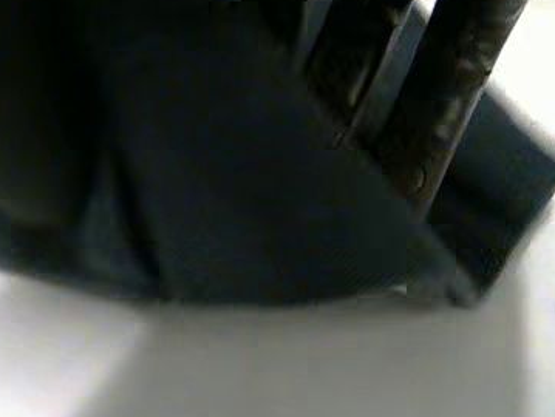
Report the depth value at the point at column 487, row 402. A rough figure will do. Looks like 25 centimetres.
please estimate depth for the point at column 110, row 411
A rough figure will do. 23 centimetres, roughly.
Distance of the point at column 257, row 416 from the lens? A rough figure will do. Estimated at 23 centimetres.
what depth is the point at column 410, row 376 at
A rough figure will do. 25 centimetres, roughly.
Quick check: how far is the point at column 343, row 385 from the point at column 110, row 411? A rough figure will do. Just about 9 centimetres.
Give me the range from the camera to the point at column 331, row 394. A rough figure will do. The camera is 24 centimetres from the point at column 331, row 394.
